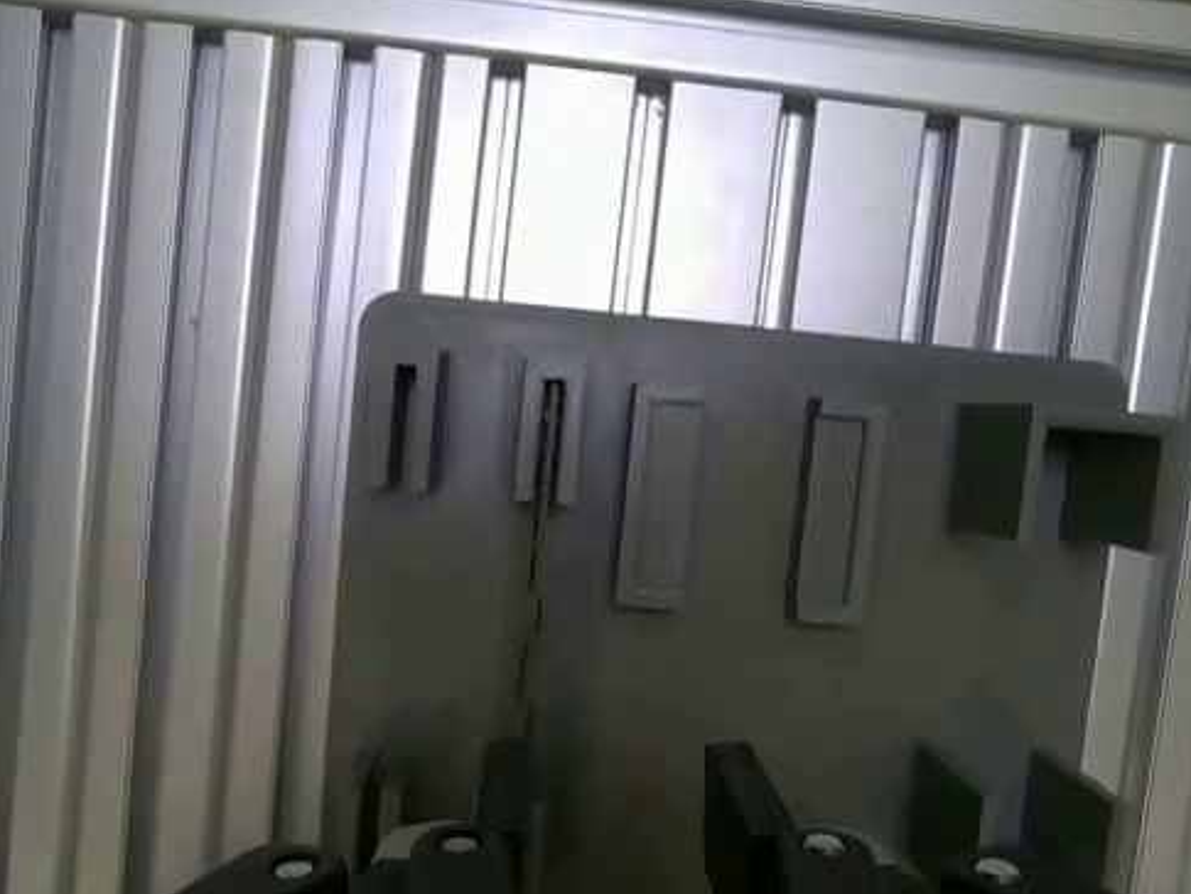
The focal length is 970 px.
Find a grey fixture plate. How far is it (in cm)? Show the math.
Pixel: (730, 602)
Endpoints: (338, 645), (1084, 717)
Apparent size = √((1084 - 338)² + (717 - 645)²) = 749 px
True size ≈ 20.6 cm
Distance = focal length × true size / apparent size = 970 × 20.6 / 749 = 26.7 cm
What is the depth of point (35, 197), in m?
0.26
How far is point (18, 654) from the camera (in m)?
0.26
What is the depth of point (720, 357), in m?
0.26
